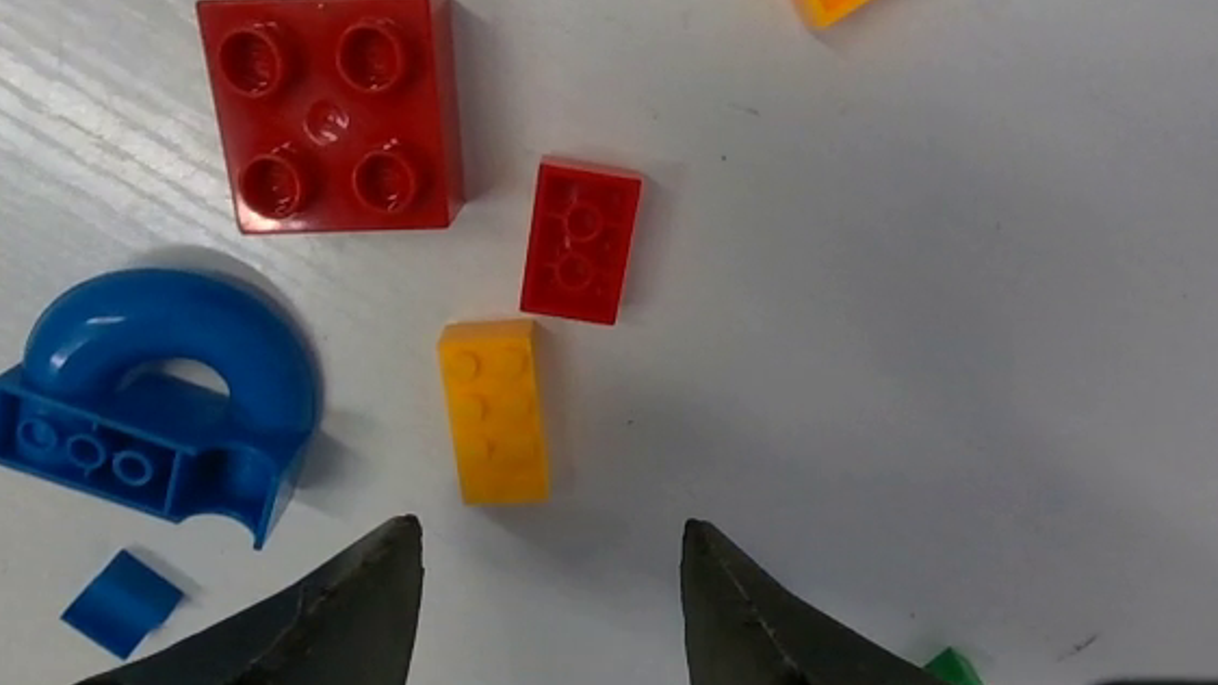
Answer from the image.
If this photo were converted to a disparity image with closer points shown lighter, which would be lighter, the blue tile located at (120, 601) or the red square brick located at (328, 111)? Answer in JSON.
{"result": "the red square brick"}
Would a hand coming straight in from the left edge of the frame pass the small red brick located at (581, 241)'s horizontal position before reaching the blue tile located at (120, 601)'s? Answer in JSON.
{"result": "no"}
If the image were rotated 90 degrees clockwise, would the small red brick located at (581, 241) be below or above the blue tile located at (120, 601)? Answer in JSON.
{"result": "below"}
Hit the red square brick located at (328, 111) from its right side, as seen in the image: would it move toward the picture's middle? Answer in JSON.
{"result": "no"}
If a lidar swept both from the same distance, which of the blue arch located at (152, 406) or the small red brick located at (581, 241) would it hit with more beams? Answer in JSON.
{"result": "the blue arch"}
